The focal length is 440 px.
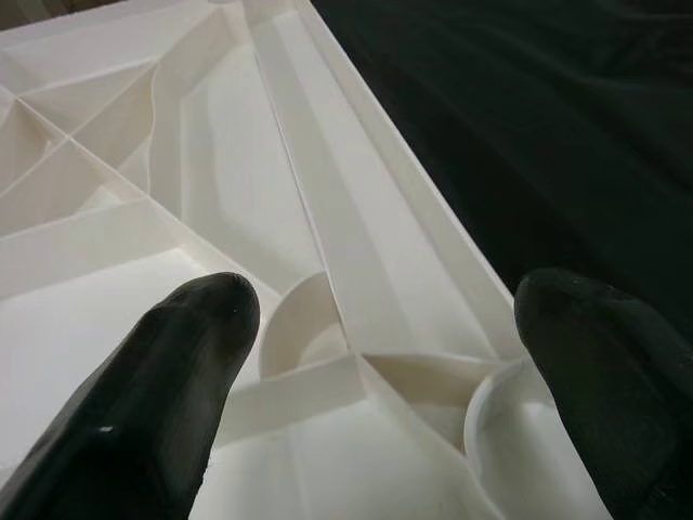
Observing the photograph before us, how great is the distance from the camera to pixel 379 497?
0.103 metres

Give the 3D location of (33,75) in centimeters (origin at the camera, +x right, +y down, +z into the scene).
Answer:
(-24.4, -13.7, 32.7)

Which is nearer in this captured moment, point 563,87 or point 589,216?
point 589,216

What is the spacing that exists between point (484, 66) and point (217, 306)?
0.816 feet

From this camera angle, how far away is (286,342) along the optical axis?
13.6cm

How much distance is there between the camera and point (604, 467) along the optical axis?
0.072 m

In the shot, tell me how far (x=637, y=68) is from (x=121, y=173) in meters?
0.281

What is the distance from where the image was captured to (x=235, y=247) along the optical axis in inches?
6.74

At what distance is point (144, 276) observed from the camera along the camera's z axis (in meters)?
0.174

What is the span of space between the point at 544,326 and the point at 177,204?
0.162 metres

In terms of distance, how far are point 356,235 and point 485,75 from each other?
6.27 inches

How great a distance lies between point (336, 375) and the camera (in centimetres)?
12.1

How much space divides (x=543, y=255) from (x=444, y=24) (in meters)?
0.229

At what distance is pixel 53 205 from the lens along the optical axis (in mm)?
205

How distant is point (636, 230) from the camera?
16.2 centimetres

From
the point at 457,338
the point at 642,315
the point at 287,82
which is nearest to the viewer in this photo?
the point at 642,315

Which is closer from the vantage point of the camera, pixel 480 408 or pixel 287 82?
pixel 480 408

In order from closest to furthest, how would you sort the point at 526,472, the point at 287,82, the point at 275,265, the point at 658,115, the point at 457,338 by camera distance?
the point at 526,472, the point at 457,338, the point at 275,265, the point at 658,115, the point at 287,82

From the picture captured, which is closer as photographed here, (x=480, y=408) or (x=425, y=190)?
(x=480, y=408)

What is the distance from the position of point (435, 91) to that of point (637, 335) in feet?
0.723

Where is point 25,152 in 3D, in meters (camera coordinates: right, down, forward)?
(-0.186, -0.058, 0.243)

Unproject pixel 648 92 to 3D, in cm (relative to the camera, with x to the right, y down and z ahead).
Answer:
(15.0, -8.3, 21.9)

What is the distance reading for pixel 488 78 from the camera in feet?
0.841
